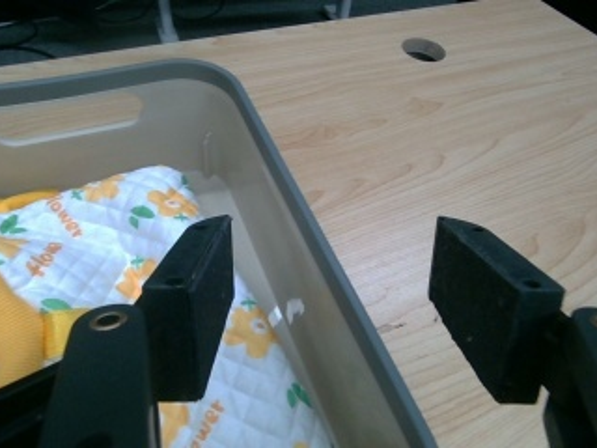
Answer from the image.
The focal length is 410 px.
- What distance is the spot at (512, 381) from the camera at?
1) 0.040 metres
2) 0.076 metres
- 2
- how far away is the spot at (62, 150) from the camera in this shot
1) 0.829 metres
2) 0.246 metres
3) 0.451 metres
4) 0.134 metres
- 2
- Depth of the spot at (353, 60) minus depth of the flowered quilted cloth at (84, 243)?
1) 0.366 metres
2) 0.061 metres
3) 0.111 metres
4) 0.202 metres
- 4
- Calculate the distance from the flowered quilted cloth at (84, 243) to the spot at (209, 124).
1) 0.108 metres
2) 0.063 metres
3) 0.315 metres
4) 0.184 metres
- 1
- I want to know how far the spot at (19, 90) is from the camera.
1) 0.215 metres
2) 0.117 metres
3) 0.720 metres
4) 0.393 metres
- 1
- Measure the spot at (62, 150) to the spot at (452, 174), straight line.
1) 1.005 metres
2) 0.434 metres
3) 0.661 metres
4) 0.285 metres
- 4
